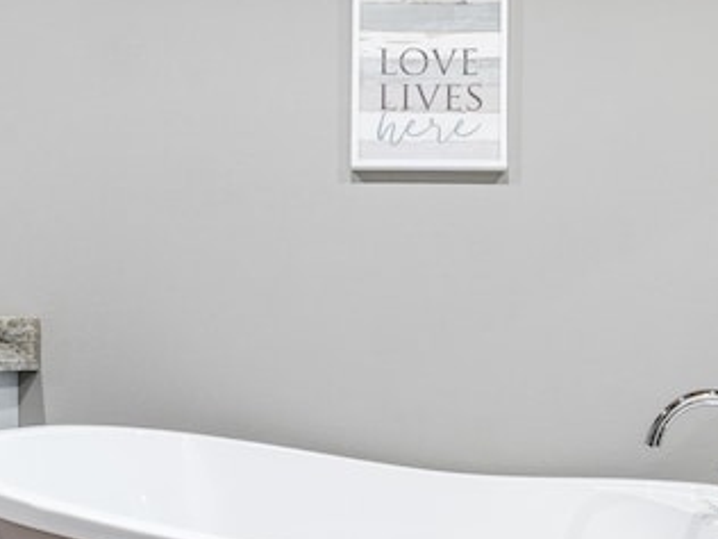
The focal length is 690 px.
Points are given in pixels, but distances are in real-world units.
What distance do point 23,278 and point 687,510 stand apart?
5.20ft

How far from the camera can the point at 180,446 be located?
155cm

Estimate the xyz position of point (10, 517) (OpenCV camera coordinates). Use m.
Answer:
(-0.44, 0.32, 0.89)

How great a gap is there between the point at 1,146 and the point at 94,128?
228 mm

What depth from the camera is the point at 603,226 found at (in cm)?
162

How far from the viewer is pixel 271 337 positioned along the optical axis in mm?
1674

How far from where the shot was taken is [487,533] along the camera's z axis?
1398 millimetres

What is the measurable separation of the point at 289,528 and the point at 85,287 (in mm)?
767

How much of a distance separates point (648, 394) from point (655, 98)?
0.71 meters

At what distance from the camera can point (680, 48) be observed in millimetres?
1655

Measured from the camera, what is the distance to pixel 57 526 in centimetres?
86

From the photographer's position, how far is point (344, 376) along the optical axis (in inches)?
64.8

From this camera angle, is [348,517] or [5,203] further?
[5,203]

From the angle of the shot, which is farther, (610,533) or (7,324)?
(7,324)

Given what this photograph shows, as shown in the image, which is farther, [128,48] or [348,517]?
[128,48]

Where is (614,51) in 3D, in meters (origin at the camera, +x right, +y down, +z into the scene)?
(0.62, -0.52, 1.67)

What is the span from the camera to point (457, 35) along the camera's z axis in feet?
5.56

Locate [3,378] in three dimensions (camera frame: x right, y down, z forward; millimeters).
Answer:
(-826, 264, 1667)

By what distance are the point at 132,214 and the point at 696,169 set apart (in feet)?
4.48

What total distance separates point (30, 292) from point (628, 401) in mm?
1465

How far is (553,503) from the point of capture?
4.53 feet
